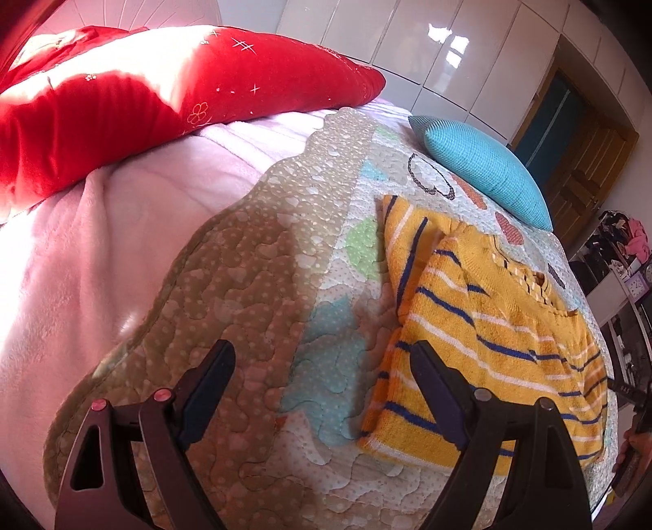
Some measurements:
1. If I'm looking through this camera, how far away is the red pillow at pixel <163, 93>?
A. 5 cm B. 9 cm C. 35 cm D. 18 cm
D
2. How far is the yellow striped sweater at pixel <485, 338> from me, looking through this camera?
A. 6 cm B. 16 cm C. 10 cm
B
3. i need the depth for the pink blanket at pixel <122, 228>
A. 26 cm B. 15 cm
B
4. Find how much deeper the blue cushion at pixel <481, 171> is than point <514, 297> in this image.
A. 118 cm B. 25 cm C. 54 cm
B
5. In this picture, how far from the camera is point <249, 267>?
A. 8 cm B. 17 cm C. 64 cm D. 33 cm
B
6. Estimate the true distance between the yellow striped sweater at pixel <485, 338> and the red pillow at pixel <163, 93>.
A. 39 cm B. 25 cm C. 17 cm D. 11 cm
A
